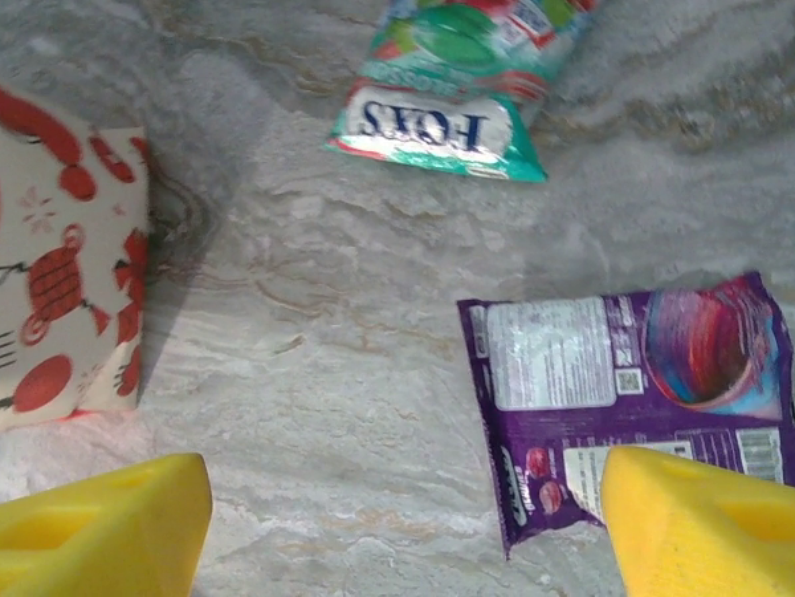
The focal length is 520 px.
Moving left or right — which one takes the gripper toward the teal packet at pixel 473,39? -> Right.
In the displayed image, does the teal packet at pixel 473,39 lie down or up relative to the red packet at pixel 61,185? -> Up.
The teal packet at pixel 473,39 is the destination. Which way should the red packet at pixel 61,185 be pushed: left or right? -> Right.
